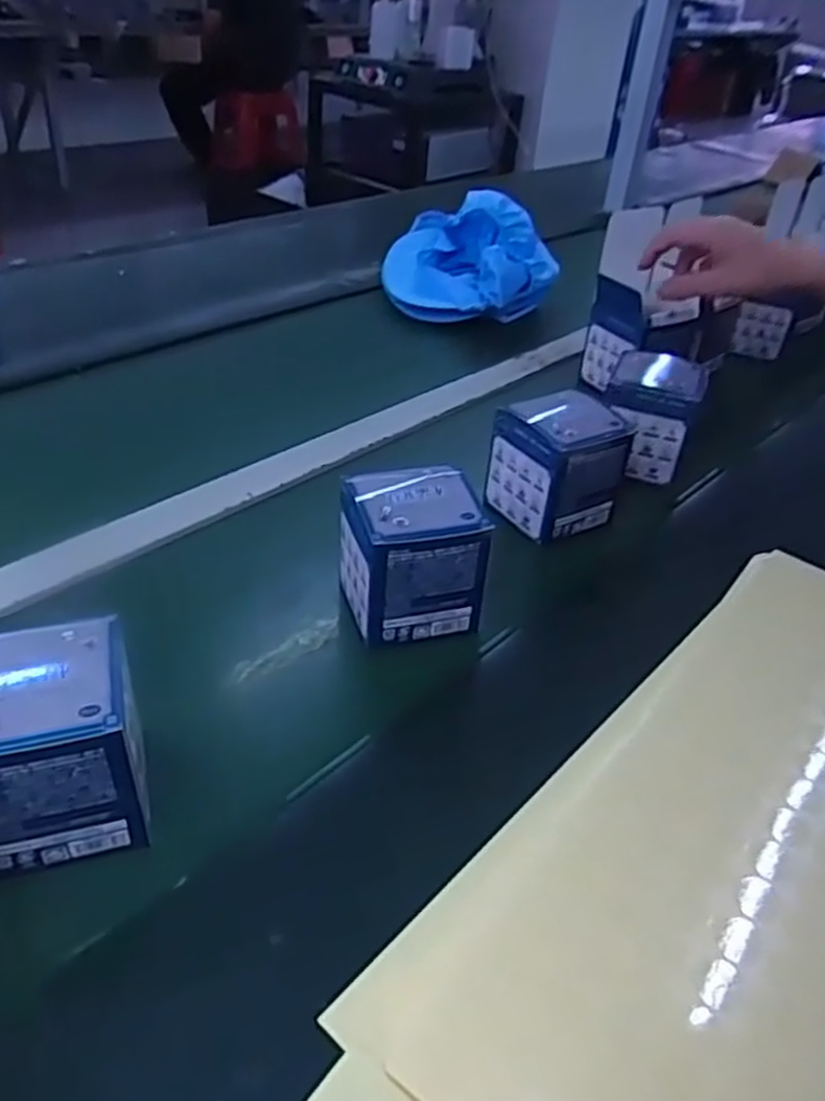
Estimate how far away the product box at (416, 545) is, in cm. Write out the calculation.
Edge pixels: (417, 467), (416, 641)
Actual span ≈ 12.0 cm
Span in the image = √((417 - 416)² + (641 - 467)²) = 174 px
Focal length ≈ 790 px
Depth = focal length · actual span / span in the image = 790 · 12.0 / 174 = 54.5 cm
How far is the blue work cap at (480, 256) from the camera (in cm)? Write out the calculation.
Edge pixels: (381, 267), (559, 267)
Actual span ≈ 23.5 cm
Span in the image = 559 - 381 = 178 px
Depth = focal length · actual span / span in the image = 790 · 23.5 / 178 = 104.3 cm
